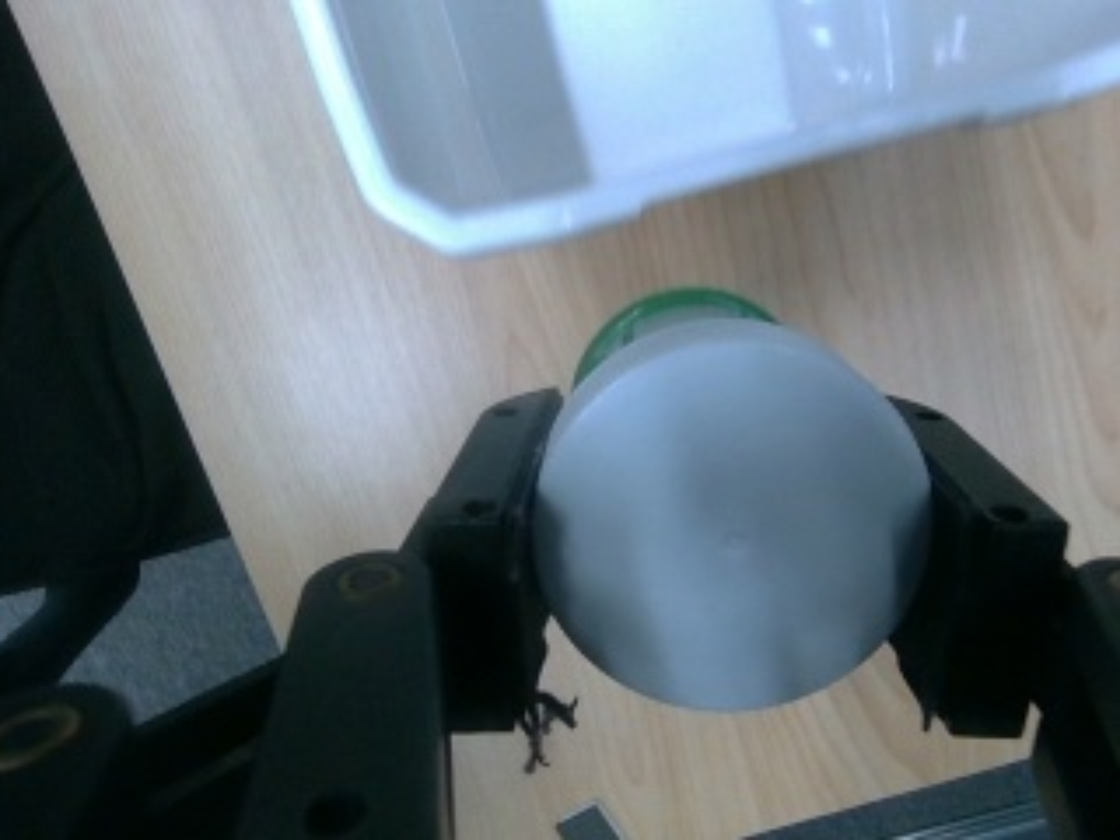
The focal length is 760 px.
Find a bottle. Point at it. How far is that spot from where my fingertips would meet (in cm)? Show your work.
Where the fingertips would meet: pixel (692, 463), depth ≈ 11.2 cm
Bottle: pixel (733, 516), depth ≈ 7.9 cm
Ahead = object depth − fingertip depth = 7.9 − 11.2 = -3.3 cm
Right of the fingertips ≈ 0.2 cm
Down from the fingertips ≈ 0.3 cm
Total distance = √(ahead² + right² + down²) = √((-3.3)² + 0.2² + 0.3²) = 3.3 cm
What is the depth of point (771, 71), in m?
0.268
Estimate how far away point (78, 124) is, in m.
0.257
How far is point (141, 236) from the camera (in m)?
0.267
